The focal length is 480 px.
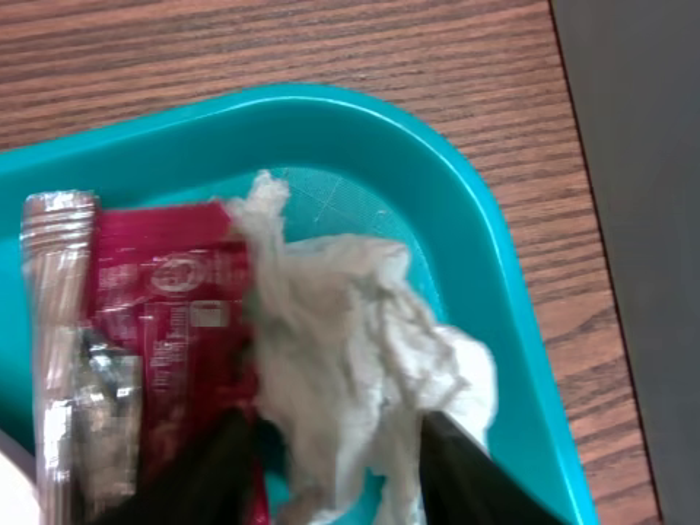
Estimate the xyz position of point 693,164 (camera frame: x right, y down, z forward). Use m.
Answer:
(0.071, -0.020, 0.099)

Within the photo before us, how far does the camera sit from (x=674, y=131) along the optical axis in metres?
0.102

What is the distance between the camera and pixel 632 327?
0.407 feet

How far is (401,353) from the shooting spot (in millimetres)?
93

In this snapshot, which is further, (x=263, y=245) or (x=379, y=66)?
(x=379, y=66)

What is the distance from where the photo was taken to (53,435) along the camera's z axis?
84 millimetres

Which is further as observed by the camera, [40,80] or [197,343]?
[40,80]

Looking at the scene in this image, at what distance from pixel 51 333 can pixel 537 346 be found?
98 millimetres

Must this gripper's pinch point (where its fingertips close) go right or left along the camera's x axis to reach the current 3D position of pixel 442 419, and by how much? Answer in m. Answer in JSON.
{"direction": "right", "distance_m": 0.021}

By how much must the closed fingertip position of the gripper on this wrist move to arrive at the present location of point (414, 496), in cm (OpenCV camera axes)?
(1.7, 1.3, 0.0)

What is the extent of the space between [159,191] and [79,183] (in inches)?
0.68

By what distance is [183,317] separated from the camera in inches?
3.49

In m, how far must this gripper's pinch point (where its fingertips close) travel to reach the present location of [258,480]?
0.020

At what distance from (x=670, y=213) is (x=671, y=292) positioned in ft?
0.060

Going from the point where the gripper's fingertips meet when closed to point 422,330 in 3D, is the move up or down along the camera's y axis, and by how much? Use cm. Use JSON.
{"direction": "up", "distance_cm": 2.0}

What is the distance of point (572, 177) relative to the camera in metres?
0.128

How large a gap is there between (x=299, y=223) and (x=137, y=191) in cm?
3.9

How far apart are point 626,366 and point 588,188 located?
4.9 cm

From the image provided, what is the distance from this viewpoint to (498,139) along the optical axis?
127 millimetres

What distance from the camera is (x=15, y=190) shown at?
0.322ft

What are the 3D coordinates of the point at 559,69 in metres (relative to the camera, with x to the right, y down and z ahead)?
(0.057, -0.052, 0.129)

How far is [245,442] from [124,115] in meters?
0.084

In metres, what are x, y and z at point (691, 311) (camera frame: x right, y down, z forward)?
(0.076, 0.011, 0.106)

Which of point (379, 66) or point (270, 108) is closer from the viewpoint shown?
point (270, 108)

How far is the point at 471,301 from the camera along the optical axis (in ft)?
0.367
